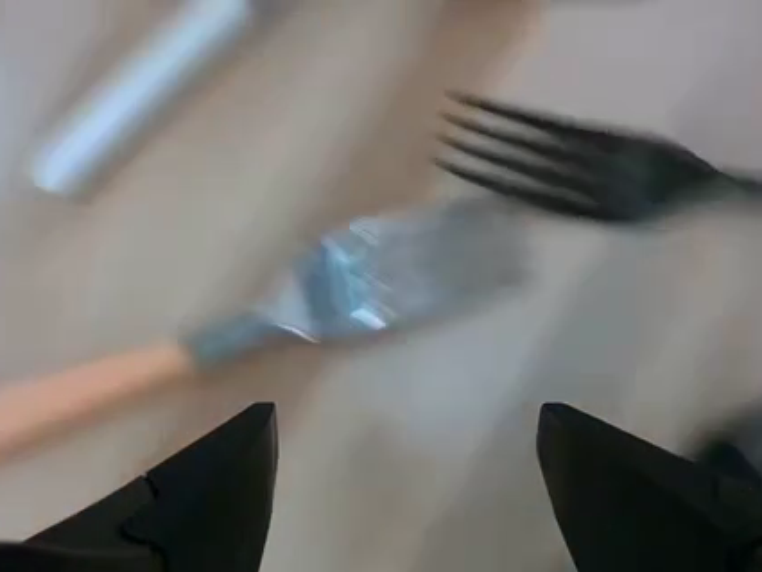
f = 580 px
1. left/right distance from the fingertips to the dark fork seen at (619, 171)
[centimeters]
5.2 to the right
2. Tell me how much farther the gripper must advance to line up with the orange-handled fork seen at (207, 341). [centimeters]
4.9
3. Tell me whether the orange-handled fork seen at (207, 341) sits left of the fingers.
Yes
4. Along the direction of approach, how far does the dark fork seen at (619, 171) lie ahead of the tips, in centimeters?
4.3
